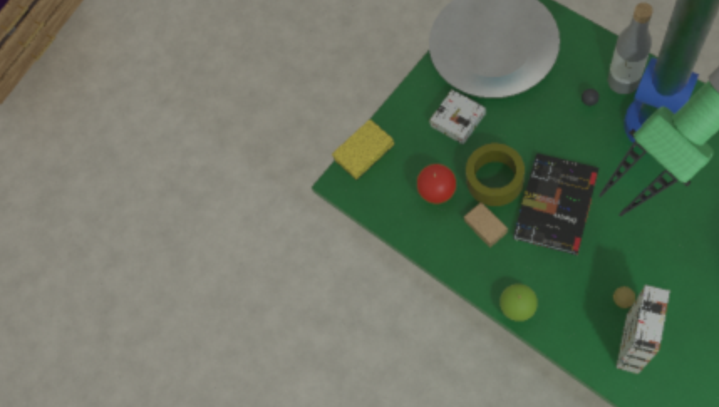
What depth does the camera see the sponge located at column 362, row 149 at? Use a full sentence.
Looking through the camera, the sponge located at column 362, row 149 is about 154 cm away.
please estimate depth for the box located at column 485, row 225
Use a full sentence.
The photo places the box located at column 485, row 225 at a depth of 145 cm.
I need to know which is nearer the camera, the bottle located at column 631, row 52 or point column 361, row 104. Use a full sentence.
From the camera's viewpoint, the closer of the bottle located at column 631, row 52 and point column 361, row 104 is the bottle located at column 631, row 52.
